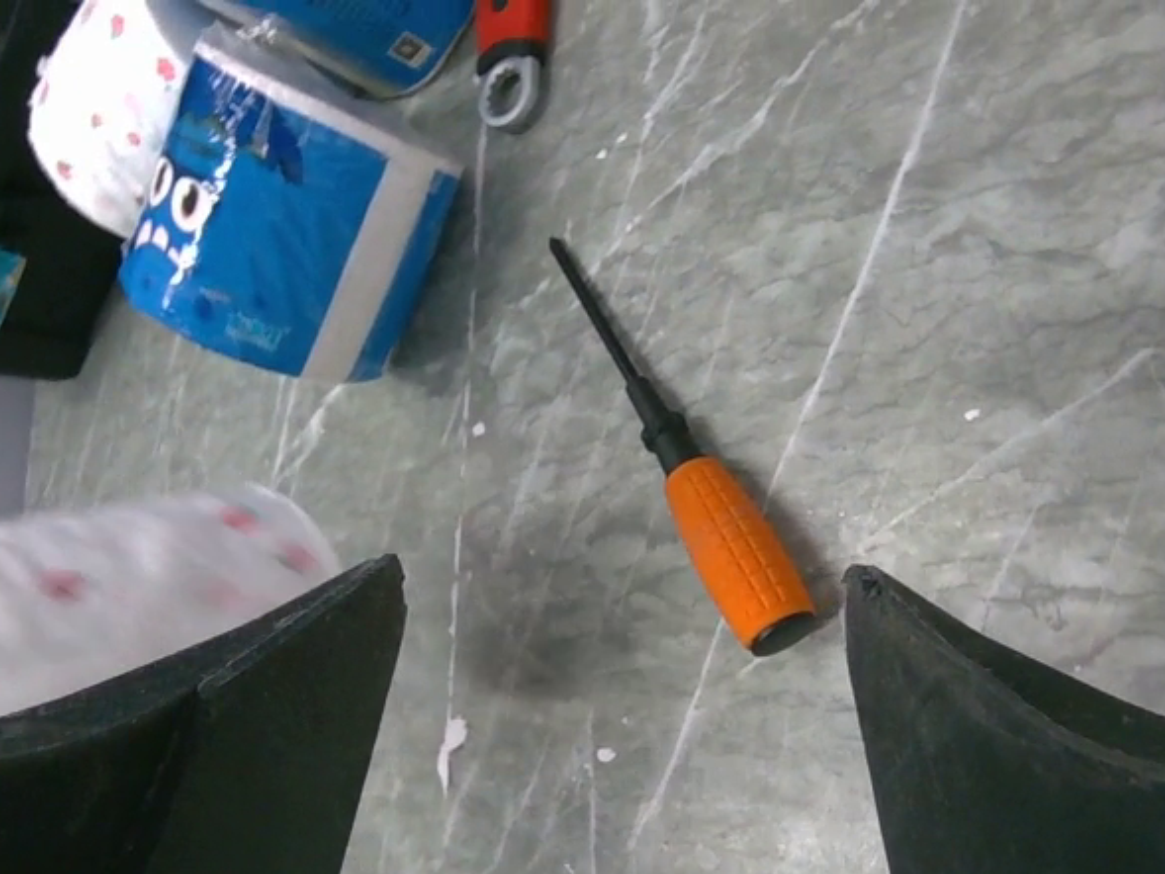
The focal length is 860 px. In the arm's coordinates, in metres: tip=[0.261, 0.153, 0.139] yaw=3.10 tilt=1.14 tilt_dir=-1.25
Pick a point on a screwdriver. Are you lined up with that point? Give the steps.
Screwdriver: pixel (742, 562)
Where the gripper would land, going straight down: (901, 585)
Error right in the picture ≈ -0.037 m
Error up in the picture ≈ 0.006 m
Picture right, in the arm's axes = (cos(yaw), sin(yaw)) = (cos(3.10), sin(3.10)) = (-0.999, 0.042)
Picture up, in the arm's axes = (-sin(yaw), cos(yaw)) = (-0.042, -0.999)
Move = error right · picture right + error up · picture up = -0.037 · (-0.999, 0.042) + 0.006 · (-0.042, -0.999) = (0.037, -0.008) m
Target = tip + move = (0.261, 0.153) + (0.037, -0.008) = (0.298, 0.145) m
Distance to move = √(0.037² + (-0.008)²) = 0.038 m
Lined up (within 0.02 m)? 0.038 ≥ 0.02, so no
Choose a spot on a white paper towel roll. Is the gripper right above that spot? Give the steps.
White paper towel roll: pixel (113, 70)
Where the gripper would land, going straight down: (901, 585)
Error right in the picture ≈ -0.302 m
Error up in the picture ≈ 0.227 m
Picture right, in the arm's axes = (cos(yaw), sin(yaw)) = (cos(3.10), sin(3.10)) = (-0.999, 0.042)
Picture up, in the arm's axes = (-sin(yaw), cos(yaw)) = (-0.042, -0.999)
Move = error right · picture right + error up · picture up = -0.302 · (-0.999, 0.042) + 0.227 · (-0.042, -0.999) = (0.292, -0.239) m
Target = tip + move = (0.261, 0.153) + (0.292, -0.239) = (0.553, -0.086) m
Distance to move = √(0.292² + (-0.239)²) = 0.377 m
Lined up (within 0.02 m)? 0.377 ≥ 0.02, so no
